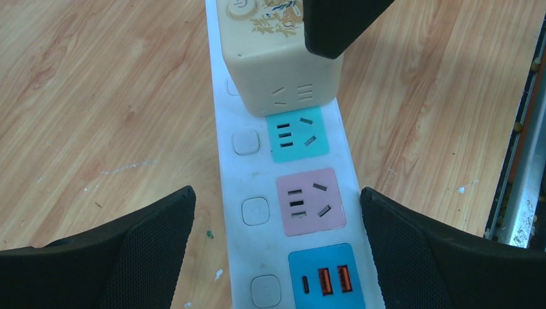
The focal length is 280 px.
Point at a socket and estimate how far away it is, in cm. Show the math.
Location: (308, 190)
Edge pixels: (280, 207), (340, 196)
Span in pixels = sqrt((340 - 280)**2 + (207 - 196)**2) = 61 px
True span ~ 3.3 cm
Distance = focal length * true span / span in pixels = 280 * 3.3 / 61 = 15.1 cm
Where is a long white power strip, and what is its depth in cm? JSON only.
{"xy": [302, 266], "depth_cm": 14.3}
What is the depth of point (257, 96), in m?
0.147
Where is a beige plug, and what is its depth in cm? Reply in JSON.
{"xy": [285, 78], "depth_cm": 13.5}
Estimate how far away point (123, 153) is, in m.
0.211
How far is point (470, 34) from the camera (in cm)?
21.0
